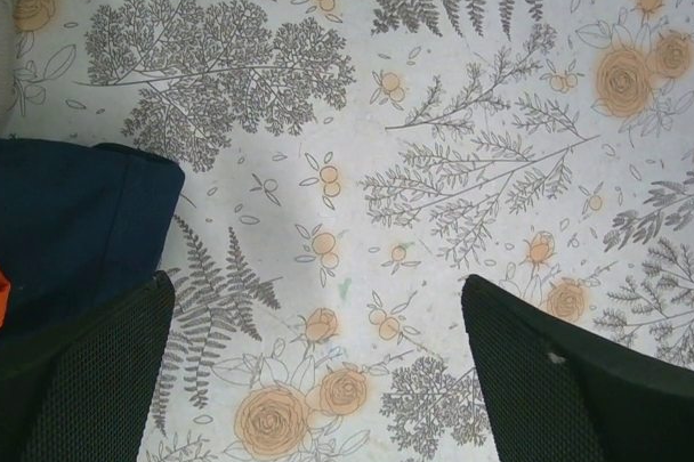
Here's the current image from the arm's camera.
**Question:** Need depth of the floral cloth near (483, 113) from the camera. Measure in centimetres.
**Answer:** 28.0

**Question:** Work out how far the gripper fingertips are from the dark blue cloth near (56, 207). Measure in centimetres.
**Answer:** 13.0

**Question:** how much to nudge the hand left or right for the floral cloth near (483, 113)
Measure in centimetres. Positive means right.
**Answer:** +9.1

